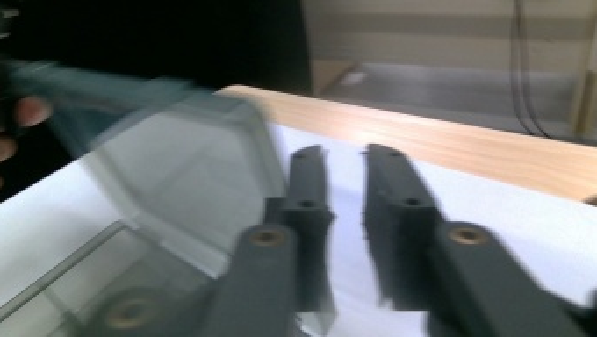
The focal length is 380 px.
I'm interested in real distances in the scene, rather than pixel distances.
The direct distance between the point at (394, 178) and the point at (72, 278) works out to 27.5 cm.
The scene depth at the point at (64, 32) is 78.7 cm.
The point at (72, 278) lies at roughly 28.1 cm from the camera.
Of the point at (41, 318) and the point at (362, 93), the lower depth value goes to the point at (41, 318).
